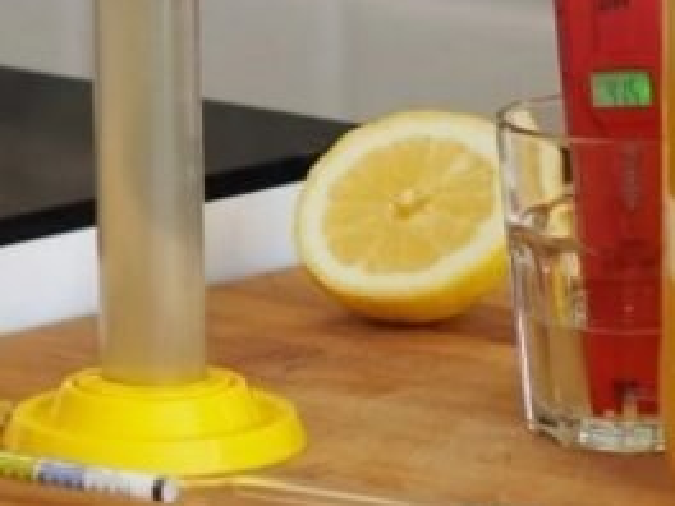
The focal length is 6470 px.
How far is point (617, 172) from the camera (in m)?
1.87
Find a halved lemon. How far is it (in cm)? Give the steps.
Location: (405, 218)
Edge pixels: (338, 300), (484, 121)
Apparent size = √((484 − 338)² + (300 − 121)²) = 231 px
True size ≈ 7.2 cm
Distance from the camera = focal length × true size ÷ apparent size = 6470 × 7.2 ÷ 231 = 201.7 cm
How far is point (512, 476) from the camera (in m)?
1.81
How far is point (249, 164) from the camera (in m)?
2.12
